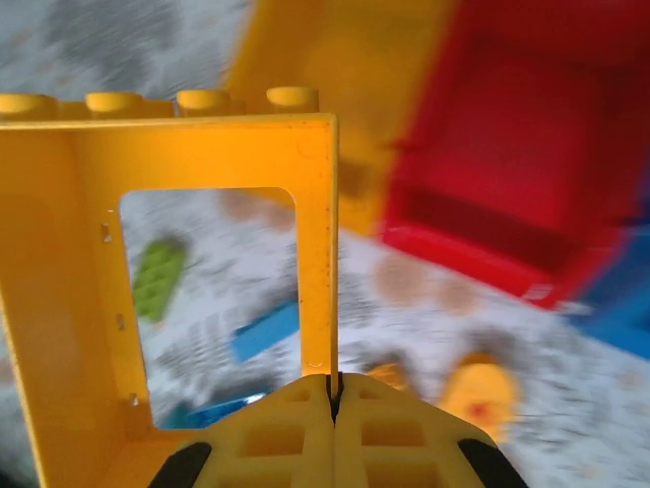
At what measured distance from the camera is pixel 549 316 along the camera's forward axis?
0.885 feet

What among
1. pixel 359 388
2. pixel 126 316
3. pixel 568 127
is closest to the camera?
pixel 359 388

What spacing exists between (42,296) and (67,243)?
14 mm

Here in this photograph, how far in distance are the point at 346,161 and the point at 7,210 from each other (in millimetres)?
246

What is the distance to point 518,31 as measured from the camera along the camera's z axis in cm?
26.0

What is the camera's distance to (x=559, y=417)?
26.6 cm

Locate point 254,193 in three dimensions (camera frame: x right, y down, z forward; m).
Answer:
(-0.060, -0.041, 0.326)

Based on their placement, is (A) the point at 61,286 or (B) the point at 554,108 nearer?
(A) the point at 61,286

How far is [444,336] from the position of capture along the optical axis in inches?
11.28

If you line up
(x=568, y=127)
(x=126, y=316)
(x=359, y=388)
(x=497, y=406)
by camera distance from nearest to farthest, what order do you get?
(x=359, y=388)
(x=126, y=316)
(x=497, y=406)
(x=568, y=127)

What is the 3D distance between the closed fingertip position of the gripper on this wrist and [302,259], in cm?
3.4

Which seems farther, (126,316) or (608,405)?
(608,405)

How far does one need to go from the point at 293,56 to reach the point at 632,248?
249 mm

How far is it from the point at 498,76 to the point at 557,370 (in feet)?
0.683

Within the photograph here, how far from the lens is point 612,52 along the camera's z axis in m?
0.245

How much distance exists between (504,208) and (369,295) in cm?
11.4

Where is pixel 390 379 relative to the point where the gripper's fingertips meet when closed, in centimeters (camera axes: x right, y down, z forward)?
(4.3, 6.0, 18.4)

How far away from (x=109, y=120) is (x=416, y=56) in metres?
0.274

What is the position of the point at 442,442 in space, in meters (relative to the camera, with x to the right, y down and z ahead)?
(0.018, 0.031, 0.061)

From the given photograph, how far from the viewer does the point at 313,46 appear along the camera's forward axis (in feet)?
1.032

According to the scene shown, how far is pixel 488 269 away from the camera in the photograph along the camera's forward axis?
0.798 feet

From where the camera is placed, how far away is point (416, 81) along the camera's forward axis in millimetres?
295

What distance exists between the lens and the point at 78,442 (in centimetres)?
10.0

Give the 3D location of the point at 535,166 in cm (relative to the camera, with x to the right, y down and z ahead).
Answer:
(14.4, -5.3, 27.2)

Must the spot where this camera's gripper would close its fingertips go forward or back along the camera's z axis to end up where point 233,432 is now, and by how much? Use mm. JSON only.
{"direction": "back", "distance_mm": 28}

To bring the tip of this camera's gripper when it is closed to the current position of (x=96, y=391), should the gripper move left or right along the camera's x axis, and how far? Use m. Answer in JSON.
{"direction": "left", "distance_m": 0.063}

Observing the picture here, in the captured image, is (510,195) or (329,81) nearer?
(510,195)
